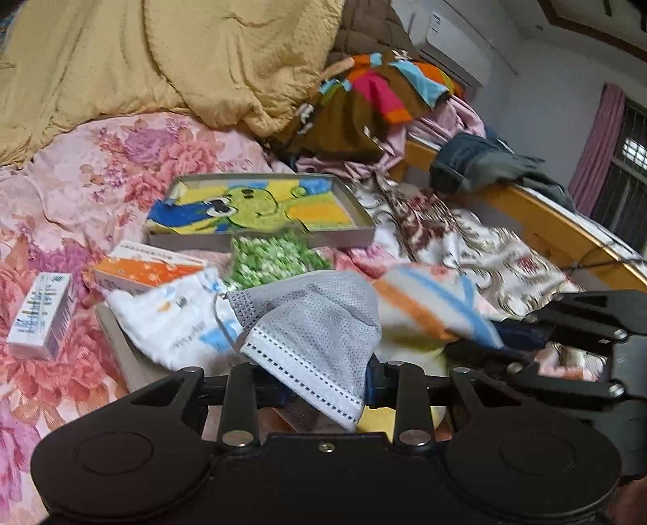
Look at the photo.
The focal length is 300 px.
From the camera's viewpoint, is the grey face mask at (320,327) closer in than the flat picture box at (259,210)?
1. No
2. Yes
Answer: 2.
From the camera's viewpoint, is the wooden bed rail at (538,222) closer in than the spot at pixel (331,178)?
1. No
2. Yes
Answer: 2.
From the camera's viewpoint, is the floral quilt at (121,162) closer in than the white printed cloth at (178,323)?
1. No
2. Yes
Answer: 1.
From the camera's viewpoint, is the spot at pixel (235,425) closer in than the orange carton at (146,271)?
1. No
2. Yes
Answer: 2.
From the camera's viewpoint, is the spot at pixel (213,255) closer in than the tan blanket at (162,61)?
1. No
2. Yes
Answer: 2.
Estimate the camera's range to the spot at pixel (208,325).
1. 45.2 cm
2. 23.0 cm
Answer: 2.
